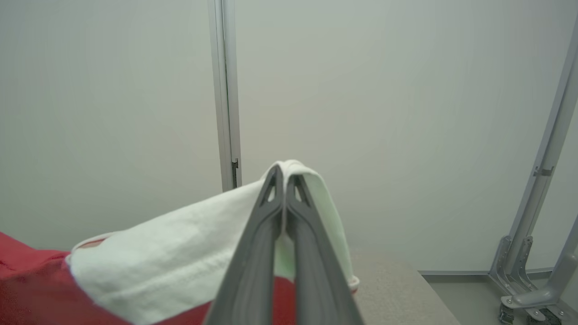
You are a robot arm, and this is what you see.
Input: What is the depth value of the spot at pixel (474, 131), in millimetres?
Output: Roughly 703 mm.
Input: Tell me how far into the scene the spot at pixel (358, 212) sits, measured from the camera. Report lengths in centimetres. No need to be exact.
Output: Estimated at 79 cm.
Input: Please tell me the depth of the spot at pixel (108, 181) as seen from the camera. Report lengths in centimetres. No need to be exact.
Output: Looks like 75 cm.
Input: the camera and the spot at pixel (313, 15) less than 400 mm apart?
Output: no
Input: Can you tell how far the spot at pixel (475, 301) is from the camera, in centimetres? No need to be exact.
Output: Close to 75 cm.
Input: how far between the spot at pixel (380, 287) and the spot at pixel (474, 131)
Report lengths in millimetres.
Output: I get 607 mm.
